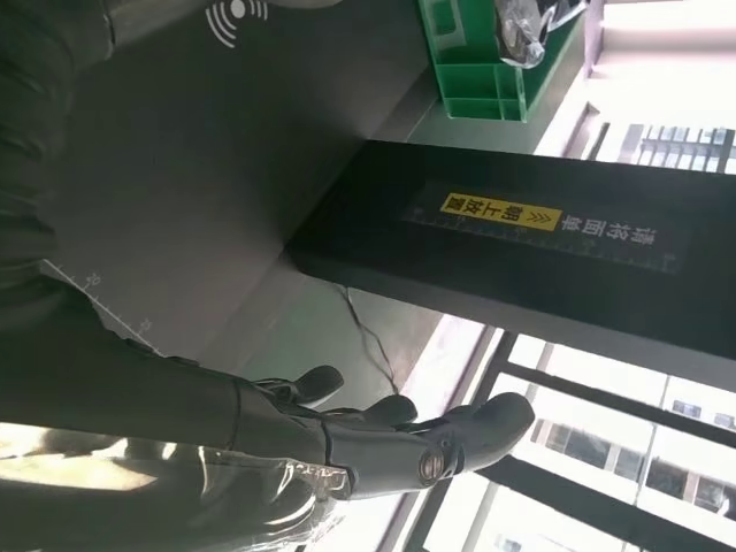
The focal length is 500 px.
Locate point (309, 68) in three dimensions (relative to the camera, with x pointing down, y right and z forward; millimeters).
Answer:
(-171, -47, 412)

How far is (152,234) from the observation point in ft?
1.087

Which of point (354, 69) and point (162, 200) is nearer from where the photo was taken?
point (162, 200)

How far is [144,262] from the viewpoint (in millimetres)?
331

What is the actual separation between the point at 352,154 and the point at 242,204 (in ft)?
0.443

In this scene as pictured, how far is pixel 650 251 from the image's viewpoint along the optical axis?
29.9cm

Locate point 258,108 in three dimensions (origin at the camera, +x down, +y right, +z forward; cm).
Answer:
(-12.6, -8.2, 37.8)

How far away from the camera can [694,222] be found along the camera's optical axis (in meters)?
0.300

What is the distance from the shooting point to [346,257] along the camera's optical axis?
39.2 centimetres

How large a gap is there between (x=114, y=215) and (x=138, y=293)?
2.10 inches

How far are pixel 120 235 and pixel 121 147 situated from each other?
53 millimetres

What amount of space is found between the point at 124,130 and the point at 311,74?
6.61 inches

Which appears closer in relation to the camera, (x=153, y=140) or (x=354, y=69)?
(x=153, y=140)

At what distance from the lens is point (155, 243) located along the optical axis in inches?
13.16

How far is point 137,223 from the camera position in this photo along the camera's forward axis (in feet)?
1.059

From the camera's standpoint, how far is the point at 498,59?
0.560m

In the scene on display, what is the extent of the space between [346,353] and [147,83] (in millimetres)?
371

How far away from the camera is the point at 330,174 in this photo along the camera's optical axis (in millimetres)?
452

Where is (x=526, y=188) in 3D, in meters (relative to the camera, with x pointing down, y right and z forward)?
(-0.066, 0.120, 0.368)

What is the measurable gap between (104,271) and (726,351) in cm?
36.0

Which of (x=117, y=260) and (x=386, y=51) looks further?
(x=386, y=51)
